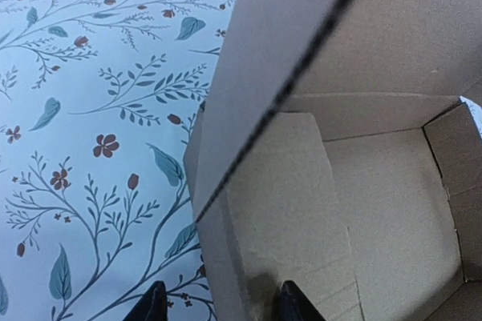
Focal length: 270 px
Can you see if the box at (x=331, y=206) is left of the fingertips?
No.
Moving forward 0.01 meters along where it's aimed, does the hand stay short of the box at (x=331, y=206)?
Yes.
